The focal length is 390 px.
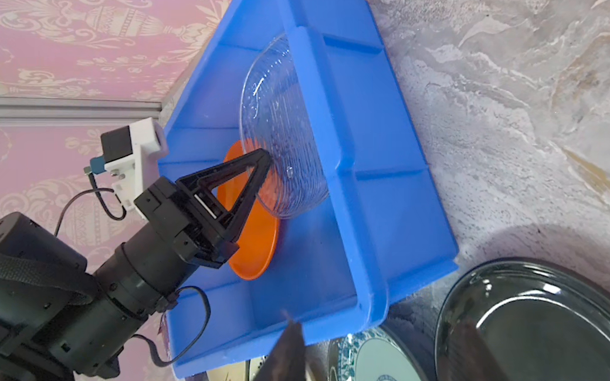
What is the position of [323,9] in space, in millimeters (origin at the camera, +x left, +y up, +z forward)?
(-14, 123, 272)

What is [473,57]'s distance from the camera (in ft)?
0.790

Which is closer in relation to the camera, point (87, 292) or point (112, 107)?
point (87, 292)

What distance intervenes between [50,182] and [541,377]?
0.864 m

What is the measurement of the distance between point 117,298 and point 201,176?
105 millimetres

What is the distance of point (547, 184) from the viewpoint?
0.212m

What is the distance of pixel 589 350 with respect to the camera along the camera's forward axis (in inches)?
7.93

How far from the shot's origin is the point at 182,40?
26.47 inches

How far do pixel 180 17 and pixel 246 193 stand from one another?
1.177ft

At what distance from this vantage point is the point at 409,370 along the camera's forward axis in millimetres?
314

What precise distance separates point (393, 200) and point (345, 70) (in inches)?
3.50

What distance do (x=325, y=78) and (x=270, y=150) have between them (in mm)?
197

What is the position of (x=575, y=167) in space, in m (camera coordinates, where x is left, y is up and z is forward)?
(-0.149, 0.011, 0.197)

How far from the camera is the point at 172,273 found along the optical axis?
1.182ft

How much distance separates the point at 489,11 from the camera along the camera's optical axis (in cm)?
22.6

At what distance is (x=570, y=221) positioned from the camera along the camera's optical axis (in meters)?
0.204

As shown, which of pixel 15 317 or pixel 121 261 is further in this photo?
pixel 121 261

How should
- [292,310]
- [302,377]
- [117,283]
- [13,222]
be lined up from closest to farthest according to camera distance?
1. [302,377]
2. [13,222]
3. [117,283]
4. [292,310]

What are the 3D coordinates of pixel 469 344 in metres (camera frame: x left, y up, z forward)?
(-0.036, -0.030, 0.085)

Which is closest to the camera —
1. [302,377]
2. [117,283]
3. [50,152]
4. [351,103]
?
[302,377]

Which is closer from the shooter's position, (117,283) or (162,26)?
(117,283)

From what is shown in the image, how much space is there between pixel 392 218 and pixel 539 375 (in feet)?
0.393

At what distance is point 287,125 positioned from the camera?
40.0cm
